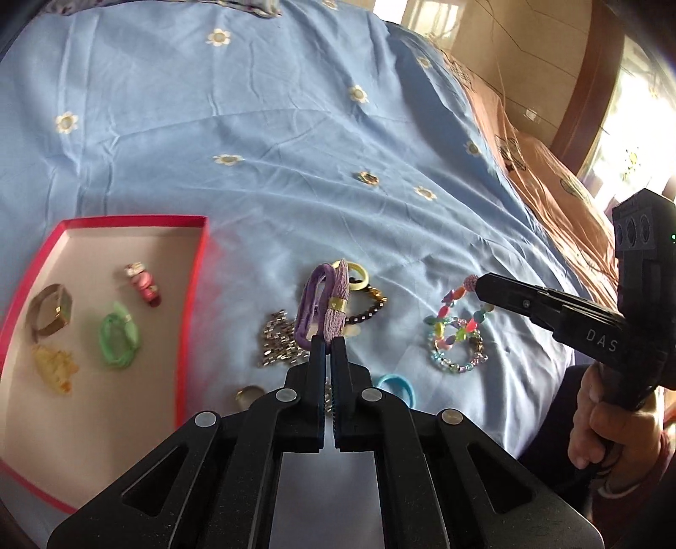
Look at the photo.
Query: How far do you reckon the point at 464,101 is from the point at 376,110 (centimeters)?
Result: About 31.1 centimeters.
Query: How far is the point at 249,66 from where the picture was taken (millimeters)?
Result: I'd estimate 364 millimeters.
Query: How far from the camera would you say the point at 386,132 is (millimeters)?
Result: The point at 386,132 sits about 504 millimeters away.
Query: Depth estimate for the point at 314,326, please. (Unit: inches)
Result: Depth: 5.4 inches.
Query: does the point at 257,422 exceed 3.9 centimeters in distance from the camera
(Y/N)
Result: Y
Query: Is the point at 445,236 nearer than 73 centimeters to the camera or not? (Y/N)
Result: Y
